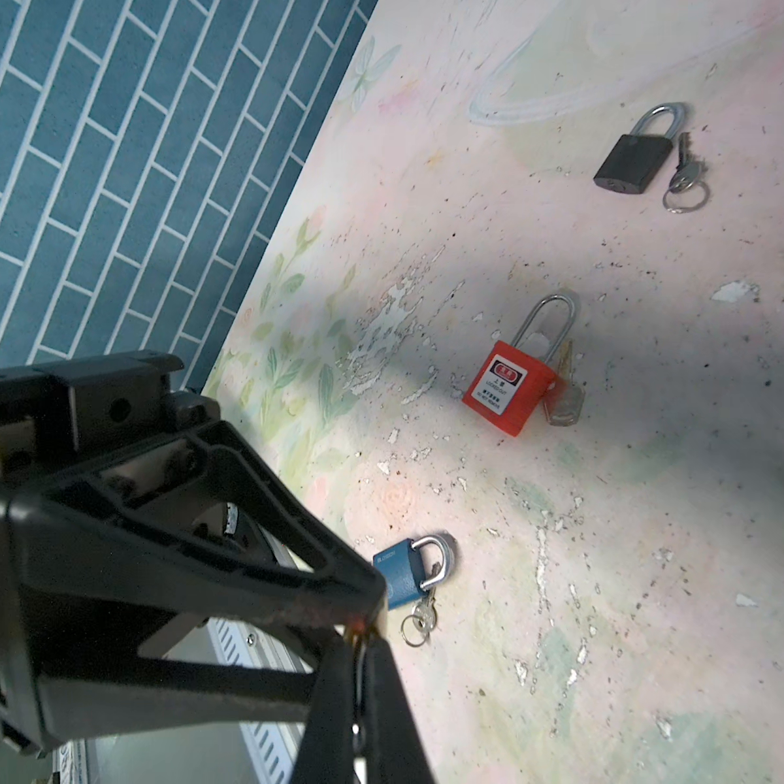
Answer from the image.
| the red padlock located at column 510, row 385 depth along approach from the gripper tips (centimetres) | 18.9 |
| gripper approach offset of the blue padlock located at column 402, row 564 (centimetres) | 16.4 |
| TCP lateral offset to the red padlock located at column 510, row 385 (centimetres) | 10.0 to the right |
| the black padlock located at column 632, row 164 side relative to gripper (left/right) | right |
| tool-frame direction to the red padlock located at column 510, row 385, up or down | down |
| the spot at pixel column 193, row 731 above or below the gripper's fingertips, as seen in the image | below |
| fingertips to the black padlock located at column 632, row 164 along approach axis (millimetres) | 237 |
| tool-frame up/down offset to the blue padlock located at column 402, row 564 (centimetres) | 13.7 down |
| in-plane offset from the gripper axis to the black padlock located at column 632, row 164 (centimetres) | 17.1 to the right; 9.2 up |
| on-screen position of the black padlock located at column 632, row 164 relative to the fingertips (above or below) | above |
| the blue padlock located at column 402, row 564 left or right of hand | right |
